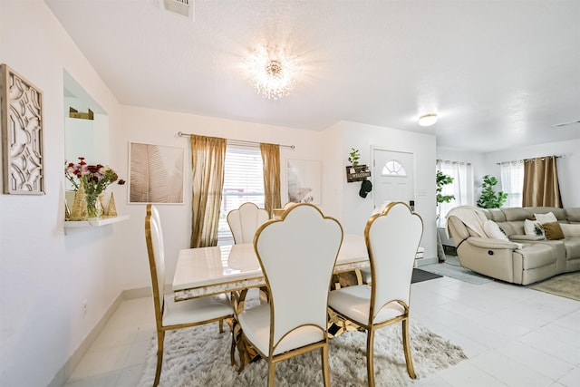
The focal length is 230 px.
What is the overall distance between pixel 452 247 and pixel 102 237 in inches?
249

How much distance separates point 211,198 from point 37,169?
1.97 m

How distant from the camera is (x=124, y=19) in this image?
150 cm

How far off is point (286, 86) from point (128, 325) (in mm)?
2875

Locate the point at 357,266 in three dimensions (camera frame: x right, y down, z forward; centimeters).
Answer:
(50, 54, 169)

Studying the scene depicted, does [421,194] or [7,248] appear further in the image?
[421,194]

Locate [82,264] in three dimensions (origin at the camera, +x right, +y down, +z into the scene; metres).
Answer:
(-1.65, 0.56, 1.81)

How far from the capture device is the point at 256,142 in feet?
11.7

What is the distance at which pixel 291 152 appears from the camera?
3.82 metres

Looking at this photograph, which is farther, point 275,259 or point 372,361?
point 372,361

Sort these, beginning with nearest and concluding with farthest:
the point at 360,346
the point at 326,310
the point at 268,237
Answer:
the point at 268,237
the point at 326,310
the point at 360,346

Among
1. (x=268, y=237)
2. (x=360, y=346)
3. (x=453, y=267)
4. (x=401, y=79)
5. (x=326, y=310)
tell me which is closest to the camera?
(x=268, y=237)

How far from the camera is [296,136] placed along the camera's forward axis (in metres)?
3.88

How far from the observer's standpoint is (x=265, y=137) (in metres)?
3.63

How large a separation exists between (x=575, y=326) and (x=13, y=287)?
13.8 feet

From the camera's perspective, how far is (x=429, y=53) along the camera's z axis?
186cm

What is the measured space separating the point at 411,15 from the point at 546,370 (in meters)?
2.59

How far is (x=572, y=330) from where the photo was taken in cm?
208

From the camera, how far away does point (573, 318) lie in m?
2.29

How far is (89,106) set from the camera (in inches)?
87.7

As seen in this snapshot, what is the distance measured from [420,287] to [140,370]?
3.26 meters

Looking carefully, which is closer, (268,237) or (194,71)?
(268,237)

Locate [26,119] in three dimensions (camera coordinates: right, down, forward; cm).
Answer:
(-137, -39, 118)
